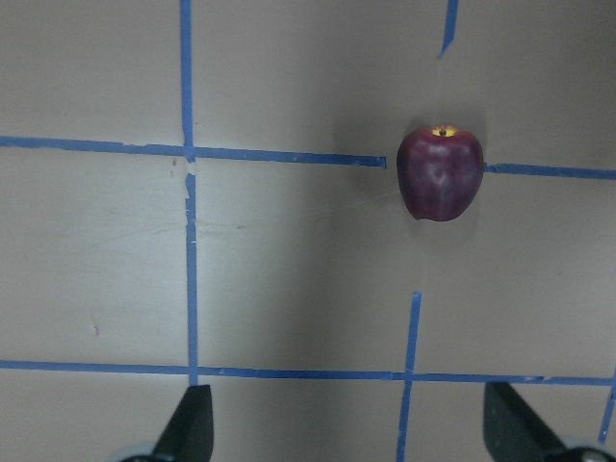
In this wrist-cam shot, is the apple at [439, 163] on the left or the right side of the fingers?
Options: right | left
right
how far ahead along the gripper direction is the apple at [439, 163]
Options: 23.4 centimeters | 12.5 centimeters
23.4 centimeters
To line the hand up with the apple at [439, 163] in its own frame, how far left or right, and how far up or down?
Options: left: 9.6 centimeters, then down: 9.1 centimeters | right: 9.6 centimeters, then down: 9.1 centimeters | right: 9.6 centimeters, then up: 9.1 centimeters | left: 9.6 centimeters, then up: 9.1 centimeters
right: 9.6 centimeters, then up: 9.1 centimeters
